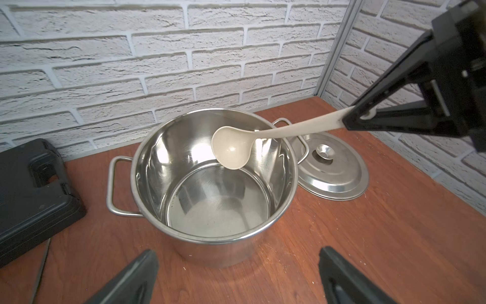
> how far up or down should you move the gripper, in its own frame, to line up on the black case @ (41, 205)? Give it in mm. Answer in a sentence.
The up/down offset of the black case @ (41, 205) from the tool axis, in gripper coordinates, is 127 millimeters down.
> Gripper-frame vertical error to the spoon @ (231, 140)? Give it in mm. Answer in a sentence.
The gripper's vertical error to the spoon @ (231, 140), expressed in its own frame, is 37 millimeters down.
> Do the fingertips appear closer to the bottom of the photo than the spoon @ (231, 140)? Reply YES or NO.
YES.
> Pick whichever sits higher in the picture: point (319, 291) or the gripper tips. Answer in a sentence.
In the picture, the gripper tips appear higher than point (319, 291).
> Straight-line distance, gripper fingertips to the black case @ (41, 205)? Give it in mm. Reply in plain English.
Straight-line range from the fingertips to the black case @ (41, 205): 425 millimeters.
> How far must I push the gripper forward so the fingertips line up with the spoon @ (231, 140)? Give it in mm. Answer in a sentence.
Projected onto the approach axis, the distance from the fingertips to the spoon @ (231, 140) comes to 246 millimeters.
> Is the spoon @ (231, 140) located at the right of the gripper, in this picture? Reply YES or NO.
NO
